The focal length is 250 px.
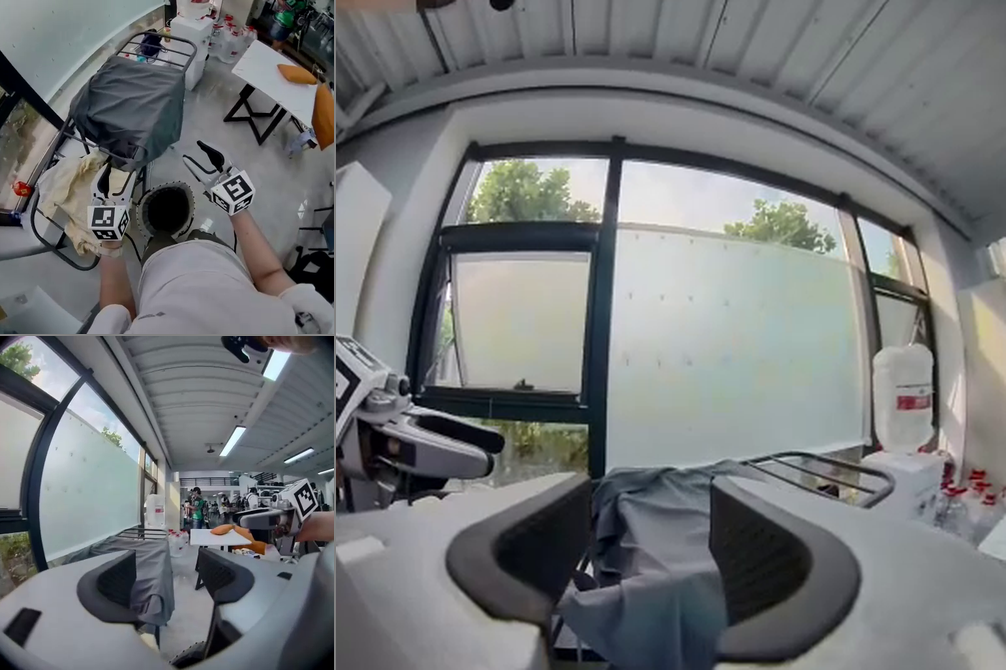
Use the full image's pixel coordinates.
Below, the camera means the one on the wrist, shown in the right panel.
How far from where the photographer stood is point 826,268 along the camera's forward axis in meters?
1.530

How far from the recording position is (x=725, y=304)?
1.304 meters

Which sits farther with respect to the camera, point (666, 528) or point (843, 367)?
point (843, 367)

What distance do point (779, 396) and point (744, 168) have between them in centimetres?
145.1

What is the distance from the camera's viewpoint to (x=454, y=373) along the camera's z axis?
1052 mm

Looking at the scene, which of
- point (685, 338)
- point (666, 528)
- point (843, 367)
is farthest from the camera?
point (843, 367)

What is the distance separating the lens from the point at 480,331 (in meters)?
1.080

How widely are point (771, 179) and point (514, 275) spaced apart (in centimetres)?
170.9

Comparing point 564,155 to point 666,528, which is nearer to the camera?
point 666,528

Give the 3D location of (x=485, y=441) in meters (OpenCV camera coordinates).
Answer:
(-0.205, 0.117, 0.222)

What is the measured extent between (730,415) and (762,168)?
1599 millimetres

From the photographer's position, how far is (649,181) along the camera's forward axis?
1358mm

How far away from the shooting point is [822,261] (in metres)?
1.534

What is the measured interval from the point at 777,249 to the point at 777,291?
277mm

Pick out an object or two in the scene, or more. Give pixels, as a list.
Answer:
- grey garment (659, 591)

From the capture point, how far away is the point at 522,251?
110.7cm

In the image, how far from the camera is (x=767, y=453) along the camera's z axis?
1207 mm

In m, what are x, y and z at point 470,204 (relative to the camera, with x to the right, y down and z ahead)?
(-1.121, -0.772, 1.107)
